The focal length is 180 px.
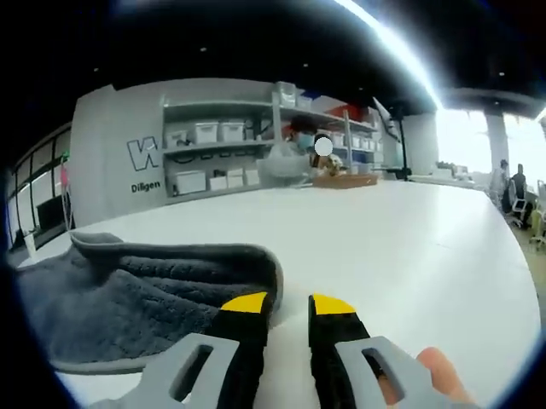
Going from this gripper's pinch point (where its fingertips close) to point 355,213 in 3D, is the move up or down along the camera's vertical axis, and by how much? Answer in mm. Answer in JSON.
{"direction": "up", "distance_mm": 54}

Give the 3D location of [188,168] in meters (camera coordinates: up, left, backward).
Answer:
(0.642, 1.367, -2.277)

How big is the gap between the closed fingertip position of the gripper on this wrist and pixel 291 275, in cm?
5.5

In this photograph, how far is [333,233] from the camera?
290mm

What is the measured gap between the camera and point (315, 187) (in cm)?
102.5

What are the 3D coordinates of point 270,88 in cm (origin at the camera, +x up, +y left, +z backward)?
(197.7, 20.2, -235.8)

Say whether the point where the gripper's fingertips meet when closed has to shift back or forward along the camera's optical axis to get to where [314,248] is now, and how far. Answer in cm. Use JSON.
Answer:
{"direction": "forward", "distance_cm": 11.3}

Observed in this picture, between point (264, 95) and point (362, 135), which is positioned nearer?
point (264, 95)

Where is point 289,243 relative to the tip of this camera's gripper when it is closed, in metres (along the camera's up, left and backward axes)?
(0.010, 0.002, -0.140)

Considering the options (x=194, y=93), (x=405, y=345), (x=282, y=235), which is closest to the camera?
(x=405, y=345)

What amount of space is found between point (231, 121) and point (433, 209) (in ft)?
9.296

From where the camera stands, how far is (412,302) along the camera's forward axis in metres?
0.108

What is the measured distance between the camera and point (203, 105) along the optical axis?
5.809 ft

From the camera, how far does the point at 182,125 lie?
2.077m

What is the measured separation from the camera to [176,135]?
5.649ft

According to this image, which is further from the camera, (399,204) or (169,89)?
(169,89)

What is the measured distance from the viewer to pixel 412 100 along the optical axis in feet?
10.844

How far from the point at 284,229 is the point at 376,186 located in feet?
2.647

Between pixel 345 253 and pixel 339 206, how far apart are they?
28.6 centimetres

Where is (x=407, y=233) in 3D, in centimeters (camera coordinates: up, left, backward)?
(-3.4, -20.3, -24.6)

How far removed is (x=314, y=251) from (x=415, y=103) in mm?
5820

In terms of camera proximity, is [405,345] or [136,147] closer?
[405,345]

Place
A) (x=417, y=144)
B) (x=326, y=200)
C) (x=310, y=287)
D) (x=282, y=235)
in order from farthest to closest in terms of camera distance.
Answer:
(x=417, y=144)
(x=326, y=200)
(x=282, y=235)
(x=310, y=287)

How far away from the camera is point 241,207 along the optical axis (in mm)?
595

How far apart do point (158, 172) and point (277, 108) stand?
6.219ft

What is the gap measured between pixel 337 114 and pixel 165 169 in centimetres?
381.5

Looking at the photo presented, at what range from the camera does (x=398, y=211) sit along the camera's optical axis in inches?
14.75
